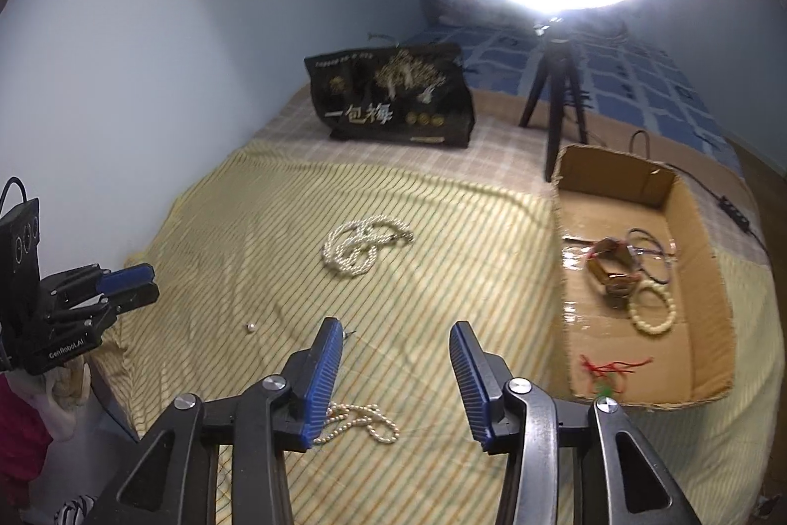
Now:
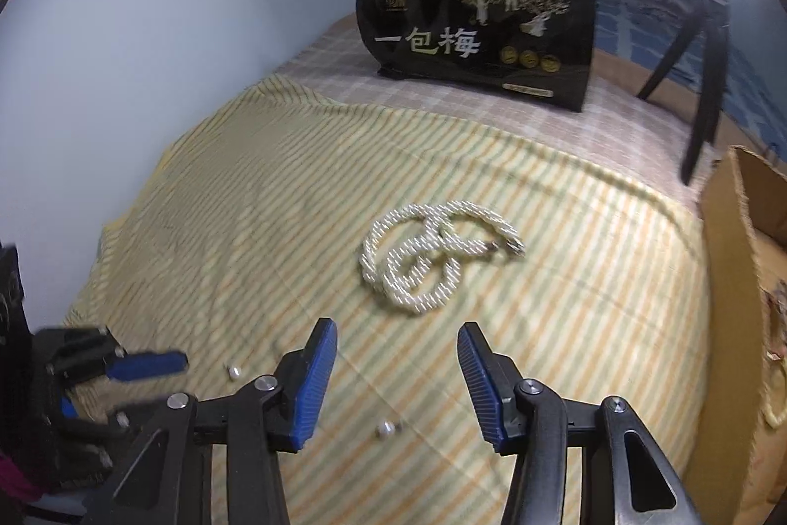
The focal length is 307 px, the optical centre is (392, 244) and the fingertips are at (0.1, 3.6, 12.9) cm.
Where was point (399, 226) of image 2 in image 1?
[343, 233]
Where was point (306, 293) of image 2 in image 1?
[293, 275]
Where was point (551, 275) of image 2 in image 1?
[430, 249]
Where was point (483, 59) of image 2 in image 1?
[396, 122]
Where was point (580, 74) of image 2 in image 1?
[462, 122]
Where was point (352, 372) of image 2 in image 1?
[320, 311]
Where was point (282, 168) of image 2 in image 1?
[271, 207]
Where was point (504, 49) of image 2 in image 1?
[408, 114]
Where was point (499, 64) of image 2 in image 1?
[406, 124]
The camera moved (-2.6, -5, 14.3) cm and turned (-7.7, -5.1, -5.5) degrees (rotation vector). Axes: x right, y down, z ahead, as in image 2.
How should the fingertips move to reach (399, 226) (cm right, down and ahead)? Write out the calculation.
In image 1: (343, 233)
Lens distortion: small
With the camera's turn undone = (343, 233) rotated by (7.7, 5.1, 5.5) degrees = (373, 188)
Shift in y = 188 - 226 = -38 px
Pixels from centre = 188 - 244 = -56 px
Depth = (focal length * move down - pixels from centre * move ahead) / shift = (307 * (-5) - (-56) * 14.3) / (-38) = (-1535 - (-800.8)) / (-38) = -734.2 / (-38) = 19.3 cm
Right of the camera = (x - centre x) * depth / focal length = (399 - 392) * 19.3 / 307 = 0.4 cm
Down from the camera = (y - centre y) * depth / focal length = (226 - 244) * 19.3 / 307 = -1.1 cm
Offset = (right, down, depth) - fingertips = (0.4, -1.1, 19.3) - (0.1, 3.6, 12.9) = (0.3, -4.7, 6.4) cm
If I closed now, would that point be between the fingertips? no
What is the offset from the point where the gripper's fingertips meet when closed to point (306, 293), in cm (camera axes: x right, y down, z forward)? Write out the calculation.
In image 1: (293, 275)
Lens distortion: small
With the camera's turn undone = (293, 275) rotated by (7.7, 5.1, 5.5) degrees = (322, 225)
Shift in y = 225 - 293 = -68 px
Pixels from centre = 225 - 244 = -19 px
Depth = (focal length * move down - pixels from centre * move ahead) / shift = (307 * (-5) - (-19) * 14.3) / (-68) = (-1535 - (-271.7)) / (-68) = -1263.3 / (-68) = 18.6 cm
Right of the camera ~ -5.5 cm
Down from the camera ~ 3.1 cm
Offset = (right, down, depth) - fingertips = (-5.5, 3.1, 18.6) - (0.1, 3.6, 12.9) = (-5.6, -0.5, 5.7) cm
If I closed now, would that point be between the fingertips? no
